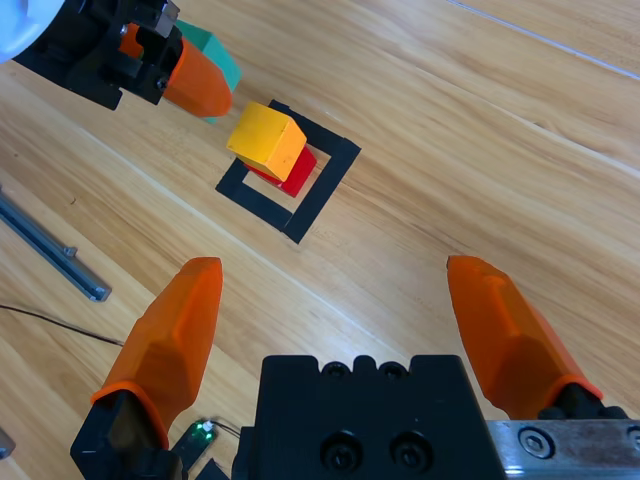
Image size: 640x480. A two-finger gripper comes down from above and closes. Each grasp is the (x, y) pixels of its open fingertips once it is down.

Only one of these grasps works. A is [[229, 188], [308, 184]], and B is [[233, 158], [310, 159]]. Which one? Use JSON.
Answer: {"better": "B", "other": "slips"}

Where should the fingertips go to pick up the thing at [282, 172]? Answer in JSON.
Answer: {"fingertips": [[252, 183], [296, 114]]}

